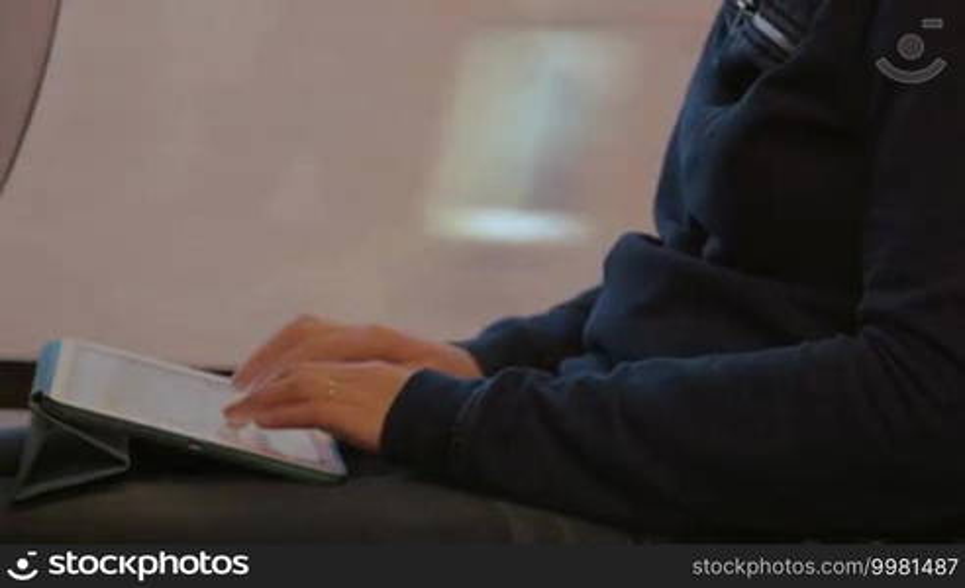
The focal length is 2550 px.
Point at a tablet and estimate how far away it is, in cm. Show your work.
Position in the image: (173, 410)
Endpoints: (40, 363), (342, 469)
Apparent span = √((342 − 40)² + (469 − 363)²) = 320 px
Actual span ≈ 19.1 cm
Distance = focal length × actual span / apparent span = 2550 × 19.1 / 320 = 152.2 cm
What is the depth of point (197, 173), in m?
2.237
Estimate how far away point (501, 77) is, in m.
2.269
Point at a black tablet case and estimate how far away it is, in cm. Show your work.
Position in the image: (63, 443)
Endpoints: (44, 347), (77, 485)
Apparent span = √((77 − 44)² + (485 − 347)²) = 142 px
Actual span ≈ 8.0 cm
Distance = focal length × actual span / apparent span = 2550 × 8.0 / 142 = 143.7 cm
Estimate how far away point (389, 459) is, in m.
1.502
